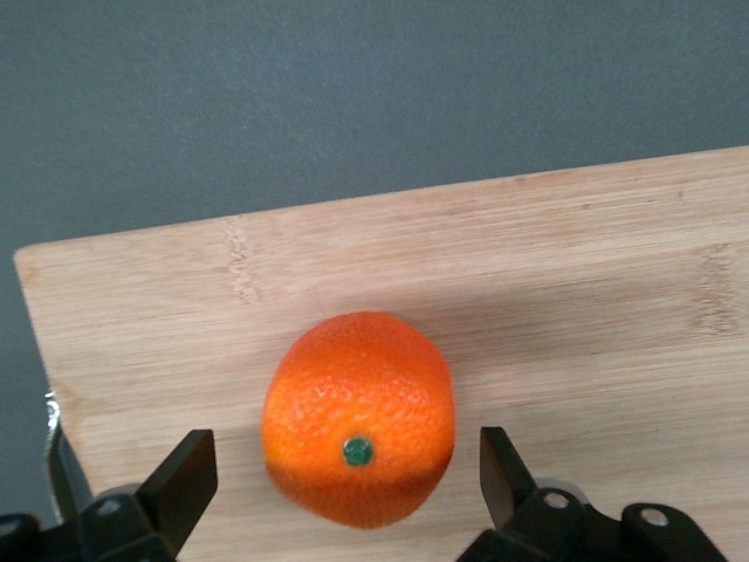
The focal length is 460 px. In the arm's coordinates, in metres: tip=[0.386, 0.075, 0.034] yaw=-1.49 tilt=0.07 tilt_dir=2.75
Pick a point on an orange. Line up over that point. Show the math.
Orange: at (357, 433)
Where the gripper would land: (349, 457)
Offset right in the picture ≈ 0.006 m
Offset up in the picture ≈ 0.026 m
Picture right, in the arm's axes = (cos(yaw), sin(yaw)) = (cos(-1.49), sin(-1.49)) = (0.081, -0.997)
Picture up, in the arm's axes = (-sin(yaw), cos(yaw)) = (0.997, 0.081)
Move = offset right × picture right + offset up × picture up = 0.006 × (0.081, -0.997) + 0.026 × (0.997, 0.081) = (0.026, -0.004) m
Goal = tip + move = (0.386, 0.075) + (0.026, -0.004) = (0.412, 0.071) m
Length of the move = √(0.026² + (-0.004)²) = 0.026 m
Lined up to begin with (within 0.02 m)? 0.026 ≥ 0.02, so no
